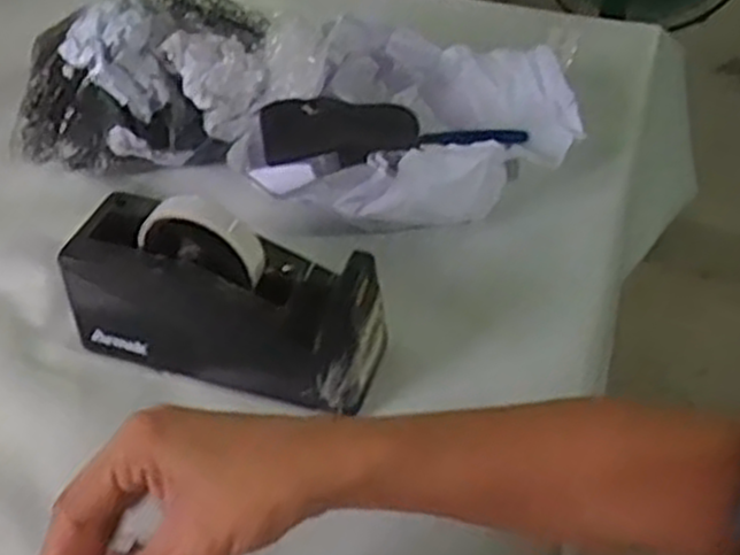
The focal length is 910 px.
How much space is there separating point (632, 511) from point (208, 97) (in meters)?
0.466

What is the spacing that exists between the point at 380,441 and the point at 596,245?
41.6 cm

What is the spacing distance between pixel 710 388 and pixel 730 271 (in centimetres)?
35.9

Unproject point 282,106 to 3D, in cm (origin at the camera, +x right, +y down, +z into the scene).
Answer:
(-6.8, -13.3, 69.5)

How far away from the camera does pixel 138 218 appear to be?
0.616 m

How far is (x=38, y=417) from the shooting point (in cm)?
58.5

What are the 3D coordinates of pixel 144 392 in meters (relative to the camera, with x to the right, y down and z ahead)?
(-0.150, 0.076, 0.602)

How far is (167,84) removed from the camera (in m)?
0.720

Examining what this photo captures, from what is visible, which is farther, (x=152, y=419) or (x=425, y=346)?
(x=425, y=346)

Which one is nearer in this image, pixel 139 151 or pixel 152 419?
pixel 152 419

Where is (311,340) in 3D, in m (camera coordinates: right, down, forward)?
(-0.036, 0.039, 0.561)

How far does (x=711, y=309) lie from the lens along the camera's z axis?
5.773ft

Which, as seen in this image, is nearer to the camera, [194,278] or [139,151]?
[194,278]

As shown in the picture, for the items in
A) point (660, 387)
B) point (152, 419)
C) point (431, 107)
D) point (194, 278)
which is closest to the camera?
point (152, 419)

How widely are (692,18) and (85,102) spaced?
4.430 ft

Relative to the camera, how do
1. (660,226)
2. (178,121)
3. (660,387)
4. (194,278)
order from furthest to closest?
(660,387)
(660,226)
(178,121)
(194,278)

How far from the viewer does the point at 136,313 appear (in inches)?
23.04

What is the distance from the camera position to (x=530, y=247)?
726 millimetres

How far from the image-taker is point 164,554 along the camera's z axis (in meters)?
0.346

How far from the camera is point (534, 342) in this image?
68.2 cm

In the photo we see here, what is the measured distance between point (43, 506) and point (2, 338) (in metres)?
0.149

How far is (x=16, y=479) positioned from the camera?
1.817 ft

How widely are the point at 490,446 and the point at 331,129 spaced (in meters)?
0.364
